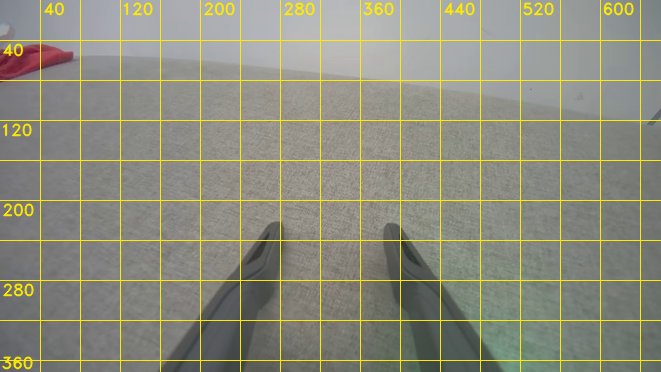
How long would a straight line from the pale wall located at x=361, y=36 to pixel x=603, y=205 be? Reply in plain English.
Estimated: 35.0 cm.

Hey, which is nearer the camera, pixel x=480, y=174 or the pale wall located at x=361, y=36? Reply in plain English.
Pixel x=480, y=174 is nearer the lens.

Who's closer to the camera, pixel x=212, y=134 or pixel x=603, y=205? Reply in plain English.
The nearer one is pixel x=603, y=205.

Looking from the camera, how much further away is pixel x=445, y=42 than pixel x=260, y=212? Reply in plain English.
Roughly 22.6 cm farther from the camera.

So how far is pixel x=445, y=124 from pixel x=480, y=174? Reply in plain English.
About 5.2 cm apart.

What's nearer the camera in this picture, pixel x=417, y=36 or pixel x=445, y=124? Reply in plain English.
Pixel x=445, y=124 is in front.

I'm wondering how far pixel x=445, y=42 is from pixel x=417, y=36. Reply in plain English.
Best guess: 3.8 cm.

